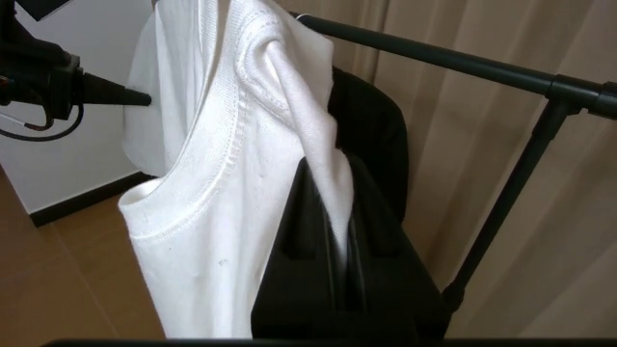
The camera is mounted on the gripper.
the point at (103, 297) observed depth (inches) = 50.6
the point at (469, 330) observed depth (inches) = 42.1
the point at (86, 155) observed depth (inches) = 61.1
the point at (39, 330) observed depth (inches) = 45.9
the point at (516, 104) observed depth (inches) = 24.8
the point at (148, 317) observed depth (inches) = 48.2
